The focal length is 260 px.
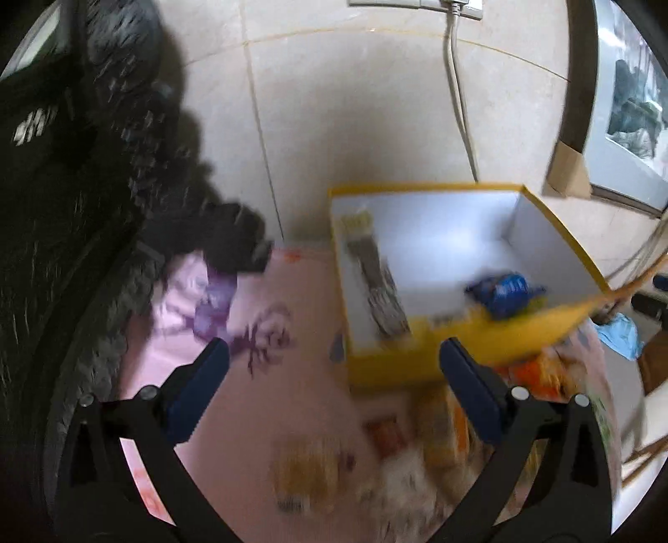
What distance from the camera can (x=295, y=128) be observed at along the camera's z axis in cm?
30.2

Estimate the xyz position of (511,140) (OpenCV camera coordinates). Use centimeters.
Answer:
(26.7, -18.8, 28.1)

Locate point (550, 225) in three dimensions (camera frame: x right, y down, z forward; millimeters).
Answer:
(315, -59, 270)

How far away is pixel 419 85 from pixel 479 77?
0.287 ft

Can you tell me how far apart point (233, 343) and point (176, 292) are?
14.4 cm

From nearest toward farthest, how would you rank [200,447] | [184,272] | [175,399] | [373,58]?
[175,399] < [200,447] < [373,58] < [184,272]

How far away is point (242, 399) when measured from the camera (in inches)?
9.74

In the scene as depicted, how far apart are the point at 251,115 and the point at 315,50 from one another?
0.397 ft

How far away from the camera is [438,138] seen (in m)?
0.299

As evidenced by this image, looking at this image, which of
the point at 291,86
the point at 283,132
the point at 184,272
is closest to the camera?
the point at 291,86

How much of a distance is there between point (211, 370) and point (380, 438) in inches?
8.10

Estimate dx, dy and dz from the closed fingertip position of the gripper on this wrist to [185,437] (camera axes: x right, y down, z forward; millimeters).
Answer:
(-48, 21, -71)

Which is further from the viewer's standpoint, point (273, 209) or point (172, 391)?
point (273, 209)

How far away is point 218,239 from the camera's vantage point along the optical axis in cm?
33.3

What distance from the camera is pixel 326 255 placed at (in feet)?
1.317

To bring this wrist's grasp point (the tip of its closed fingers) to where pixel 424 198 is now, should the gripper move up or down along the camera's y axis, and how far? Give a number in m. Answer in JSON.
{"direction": "up", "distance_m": 0.130}

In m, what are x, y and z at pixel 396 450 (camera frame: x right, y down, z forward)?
(0.063, 0.182, 0.201)

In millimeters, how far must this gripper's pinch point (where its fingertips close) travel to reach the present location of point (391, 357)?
71

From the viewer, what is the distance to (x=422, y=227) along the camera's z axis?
37.1 cm

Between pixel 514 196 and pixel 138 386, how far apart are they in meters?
0.617

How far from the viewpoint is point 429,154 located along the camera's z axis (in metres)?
0.318

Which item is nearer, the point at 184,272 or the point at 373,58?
the point at 373,58

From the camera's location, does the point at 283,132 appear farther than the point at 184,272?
No

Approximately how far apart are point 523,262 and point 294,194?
394mm

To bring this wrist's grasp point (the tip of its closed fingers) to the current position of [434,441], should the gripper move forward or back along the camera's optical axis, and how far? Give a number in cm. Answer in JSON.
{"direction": "forward", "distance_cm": 4.7}

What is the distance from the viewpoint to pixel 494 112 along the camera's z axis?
10.10 inches

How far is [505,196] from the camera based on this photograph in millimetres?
322
